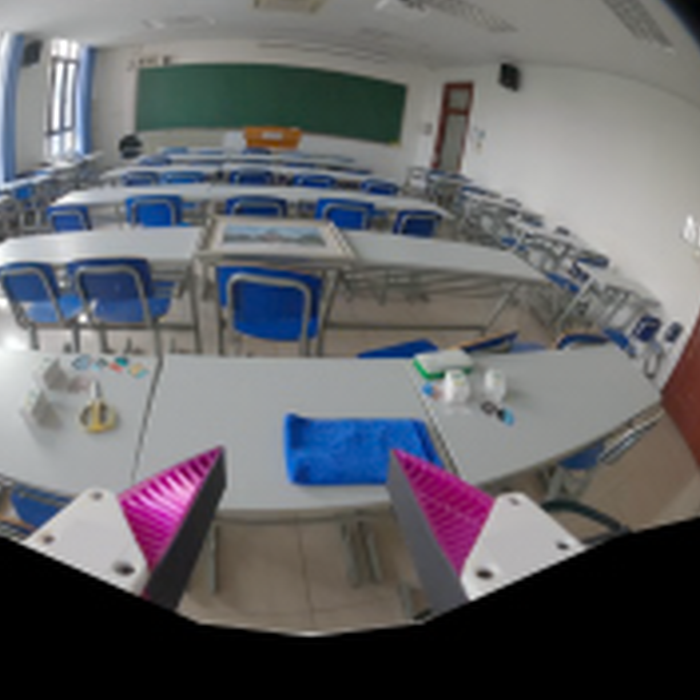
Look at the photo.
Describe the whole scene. This is a classroom with rows of long pale tables and blue chairs facing a chalkboard on the far wall. A gripper with two pink-lined fingers reaches toward the nearest table, which holds a blue cloth and several small items. There are windows with curtains on the left and a door near the far right corner.
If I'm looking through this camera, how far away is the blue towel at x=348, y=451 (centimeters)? 64cm
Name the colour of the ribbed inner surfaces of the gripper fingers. The ribbed inner surfaces are bright pink or magenta.
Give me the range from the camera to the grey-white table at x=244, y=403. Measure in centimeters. 70cm
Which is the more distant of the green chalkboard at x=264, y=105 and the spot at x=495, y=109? the green chalkboard at x=264, y=105
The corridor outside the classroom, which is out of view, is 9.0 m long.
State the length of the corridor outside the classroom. 9.0 m
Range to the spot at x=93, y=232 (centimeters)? 128cm
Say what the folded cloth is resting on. The folded cloth is resting on the nearest table, in front of the gripper.
